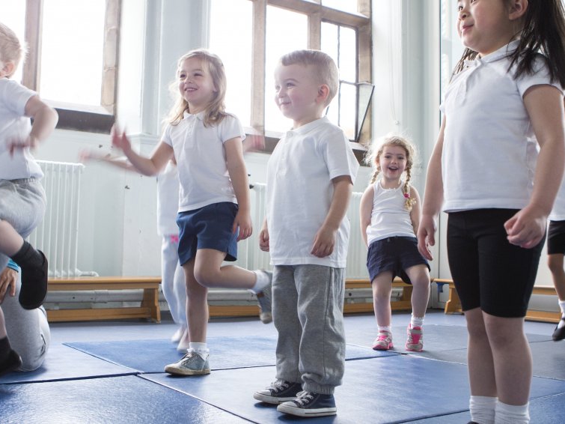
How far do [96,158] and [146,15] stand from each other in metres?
3.06

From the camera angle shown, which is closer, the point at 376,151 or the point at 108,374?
the point at 108,374

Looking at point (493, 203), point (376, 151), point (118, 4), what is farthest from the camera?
point (118, 4)

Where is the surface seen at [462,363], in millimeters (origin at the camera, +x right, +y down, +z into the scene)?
(732, 615, 2688)

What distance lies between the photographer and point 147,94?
476 cm

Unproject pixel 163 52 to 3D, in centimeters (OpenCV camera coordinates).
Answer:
(-86, -116, 479)

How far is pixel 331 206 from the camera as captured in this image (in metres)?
1.79

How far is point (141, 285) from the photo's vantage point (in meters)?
4.30

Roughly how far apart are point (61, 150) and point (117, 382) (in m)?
2.84

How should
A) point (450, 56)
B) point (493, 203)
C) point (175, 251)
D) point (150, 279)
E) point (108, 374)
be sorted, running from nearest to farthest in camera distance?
1. point (493, 203)
2. point (108, 374)
3. point (175, 251)
4. point (150, 279)
5. point (450, 56)

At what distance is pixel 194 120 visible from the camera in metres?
2.35

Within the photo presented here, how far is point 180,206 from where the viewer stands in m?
2.37

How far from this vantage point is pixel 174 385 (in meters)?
2.04

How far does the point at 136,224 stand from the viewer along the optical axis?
470 cm

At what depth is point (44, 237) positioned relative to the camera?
4310 millimetres

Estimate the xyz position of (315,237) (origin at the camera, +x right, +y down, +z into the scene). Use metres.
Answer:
(0.09, 0.07, 1.77)

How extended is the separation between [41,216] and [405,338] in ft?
7.39

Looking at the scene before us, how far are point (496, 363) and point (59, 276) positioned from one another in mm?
3466

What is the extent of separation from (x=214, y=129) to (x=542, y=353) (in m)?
1.84

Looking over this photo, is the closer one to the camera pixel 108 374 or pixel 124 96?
pixel 108 374

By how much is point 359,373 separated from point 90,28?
12.4ft

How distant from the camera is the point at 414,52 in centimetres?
635

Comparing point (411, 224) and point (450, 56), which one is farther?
point (450, 56)
